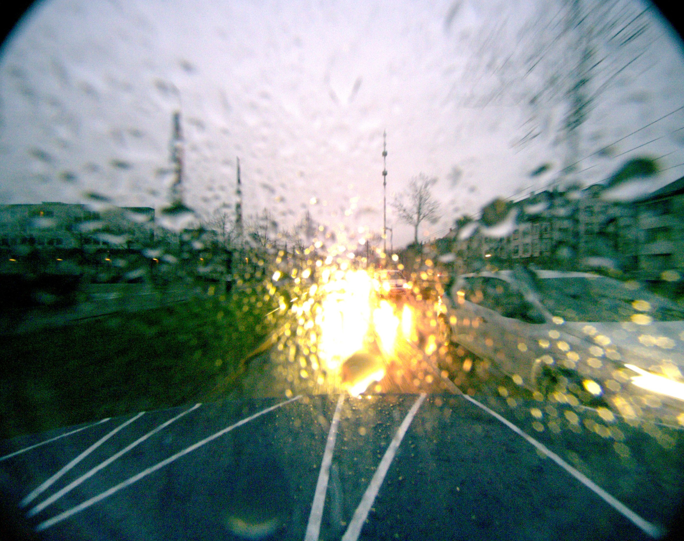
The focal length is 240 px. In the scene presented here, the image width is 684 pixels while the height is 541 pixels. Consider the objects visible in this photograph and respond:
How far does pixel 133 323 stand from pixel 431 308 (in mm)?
10529

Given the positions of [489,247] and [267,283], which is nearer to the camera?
[267,283]

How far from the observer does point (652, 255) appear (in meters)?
29.2

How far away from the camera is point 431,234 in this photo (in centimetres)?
3752

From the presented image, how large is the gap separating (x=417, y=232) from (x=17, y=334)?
19.9 m

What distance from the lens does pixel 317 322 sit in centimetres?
804

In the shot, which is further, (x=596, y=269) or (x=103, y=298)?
(x=596, y=269)

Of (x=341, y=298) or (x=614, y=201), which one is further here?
(x=614, y=201)

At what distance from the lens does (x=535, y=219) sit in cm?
4692

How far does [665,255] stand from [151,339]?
1901 inches

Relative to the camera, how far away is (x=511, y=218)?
176ft

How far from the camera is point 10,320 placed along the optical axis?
7.91 meters

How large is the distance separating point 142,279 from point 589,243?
80.1 metres

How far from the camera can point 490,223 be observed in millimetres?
60741

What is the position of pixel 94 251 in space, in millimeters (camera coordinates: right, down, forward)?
(-41244, -3569, 39846)

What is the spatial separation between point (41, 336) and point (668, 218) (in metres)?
50.6

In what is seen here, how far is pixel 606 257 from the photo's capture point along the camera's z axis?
45164 millimetres

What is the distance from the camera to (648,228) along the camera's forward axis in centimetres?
2953

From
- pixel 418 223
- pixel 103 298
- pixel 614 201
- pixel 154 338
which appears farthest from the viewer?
pixel 614 201

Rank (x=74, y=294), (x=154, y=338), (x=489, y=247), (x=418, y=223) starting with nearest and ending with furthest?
(x=154, y=338), (x=74, y=294), (x=418, y=223), (x=489, y=247)

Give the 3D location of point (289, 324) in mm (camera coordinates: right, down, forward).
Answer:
(-1624, 1544, 7297)

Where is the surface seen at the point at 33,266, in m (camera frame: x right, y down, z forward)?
(-51.69, -1.11, 40.11)

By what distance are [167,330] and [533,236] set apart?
2349 inches
